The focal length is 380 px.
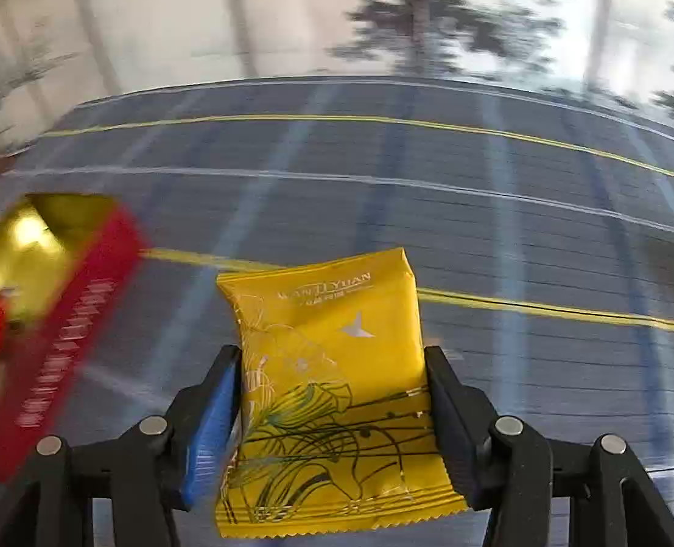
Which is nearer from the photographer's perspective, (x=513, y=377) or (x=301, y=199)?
(x=513, y=377)

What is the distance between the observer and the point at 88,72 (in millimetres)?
941

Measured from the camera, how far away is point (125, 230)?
0.822 feet

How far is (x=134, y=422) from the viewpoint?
18.8cm

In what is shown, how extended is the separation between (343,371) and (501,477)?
0.052 metres

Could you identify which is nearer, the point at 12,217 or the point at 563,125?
the point at 12,217

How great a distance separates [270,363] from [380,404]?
33mm

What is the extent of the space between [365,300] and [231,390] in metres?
0.048

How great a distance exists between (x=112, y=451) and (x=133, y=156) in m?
0.417

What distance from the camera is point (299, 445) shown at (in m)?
0.092

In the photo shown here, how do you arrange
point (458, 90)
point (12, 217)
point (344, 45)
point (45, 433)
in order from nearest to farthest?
1. point (45, 433)
2. point (12, 217)
3. point (458, 90)
4. point (344, 45)

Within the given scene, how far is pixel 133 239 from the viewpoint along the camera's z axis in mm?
261

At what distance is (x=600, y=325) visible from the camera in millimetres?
200

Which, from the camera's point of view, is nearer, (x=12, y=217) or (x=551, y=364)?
(x=551, y=364)

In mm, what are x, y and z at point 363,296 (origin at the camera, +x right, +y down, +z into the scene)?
(8, 7, 116)

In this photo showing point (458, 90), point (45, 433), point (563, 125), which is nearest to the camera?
point (45, 433)

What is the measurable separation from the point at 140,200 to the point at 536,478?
37.1 centimetres

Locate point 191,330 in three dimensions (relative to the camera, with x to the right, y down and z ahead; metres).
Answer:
(-0.094, 0.038, 0.228)

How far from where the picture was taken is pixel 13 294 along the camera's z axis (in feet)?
0.759

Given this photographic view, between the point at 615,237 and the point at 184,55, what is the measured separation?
3.725 feet

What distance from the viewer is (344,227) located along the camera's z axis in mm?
275

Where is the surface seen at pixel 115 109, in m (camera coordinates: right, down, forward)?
(-0.376, -0.274, 0.508)

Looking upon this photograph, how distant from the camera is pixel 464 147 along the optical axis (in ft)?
1.091
